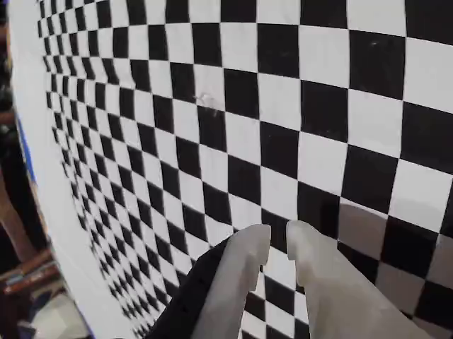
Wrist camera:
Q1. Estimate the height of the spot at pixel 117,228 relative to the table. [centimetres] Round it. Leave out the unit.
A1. 0

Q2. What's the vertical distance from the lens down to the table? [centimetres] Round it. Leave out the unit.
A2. 12

